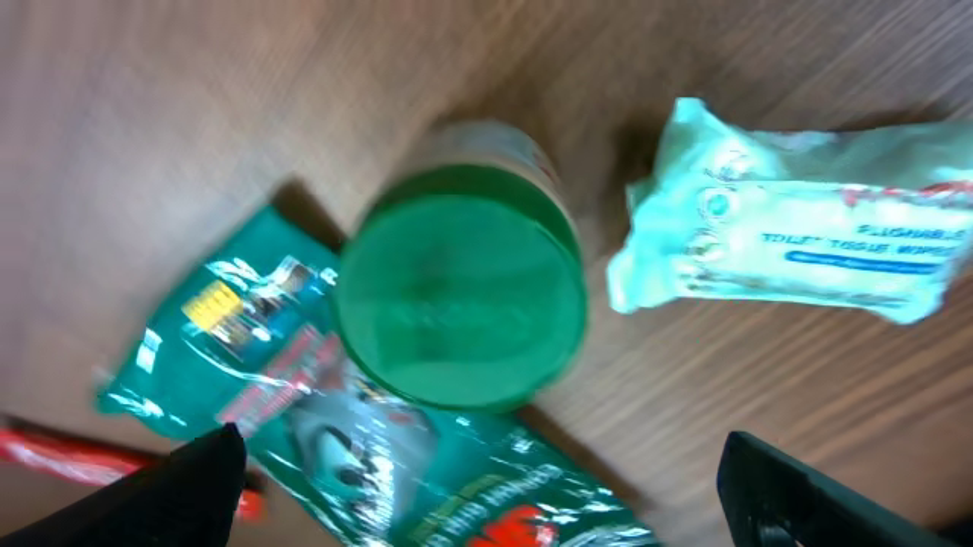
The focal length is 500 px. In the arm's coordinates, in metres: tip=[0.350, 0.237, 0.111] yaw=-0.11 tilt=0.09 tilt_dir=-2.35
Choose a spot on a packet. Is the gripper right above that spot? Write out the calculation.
Packet: pixel (809, 218)
Where the gripper would land: (489, 339)
Error right in the image ≈ 0.100 m
Error up in the image ≈ 0.016 m
Image right, in the arm's axes = (cos(yaw), sin(yaw)) = (cos(-0.11), sin(-0.11)) = (0.994, -0.110)
Image up, in the arm's axes = (-sin(yaw), cos(yaw)) = (0.110, 0.994)
Move = error right × image right + error up × image up = 0.100 × (0.994, -0.110) + 0.016 × (0.110, 0.994) = (0.101, 0.005) m
Target = tip + move = (0.350, 0.237) + (0.101, 0.005) = (0.451, 0.242) m
Distance to move = √(0.101² + 0.005²) = 0.101 m
Lined up (within 0.02 m)? 0.101 ≥ 0.02, so no
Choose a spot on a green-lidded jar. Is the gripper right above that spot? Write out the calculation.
Green-lidded jar: pixel (461, 295)
Where the gripper would land: (489, 339)
Error right in the image ≈ -0.007 m
Error up in the image ≈ 0.012 m
Image right, in the arm's axes = (cos(yaw), sin(yaw)) = (cos(-0.11), sin(-0.11)) = (0.994, -0.110)
Image up, in the arm's axes = (-sin(yaw), cos(yaw)) = (0.110, 0.994)
Move = error right × image right + error up × image up = -0.007 × (0.994, -0.110) + 0.012 × (0.110, 0.994) = (-0.006, 0.013) m
Target = tip + move = (0.350, 0.237) + (-0.006, 0.013) = (0.344, 0.250) m
Distance to move = √((-0.006)² + 0.013²) = 0.014 m
Lined up (within 0.02 m)? 0.014 < 0.02, so yes
